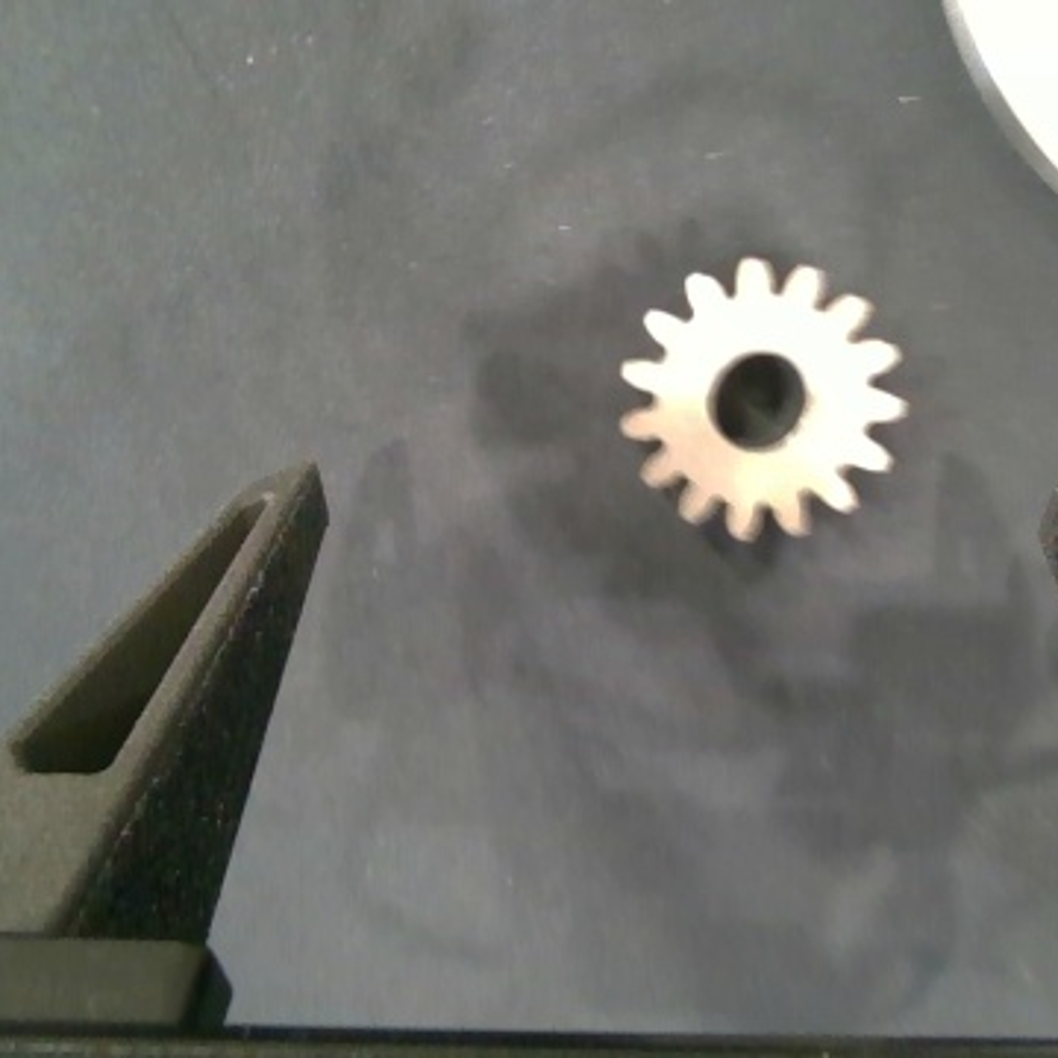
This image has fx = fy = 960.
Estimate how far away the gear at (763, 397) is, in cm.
14.2
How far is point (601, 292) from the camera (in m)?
0.164
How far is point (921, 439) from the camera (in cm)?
17.1
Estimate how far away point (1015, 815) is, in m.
0.188
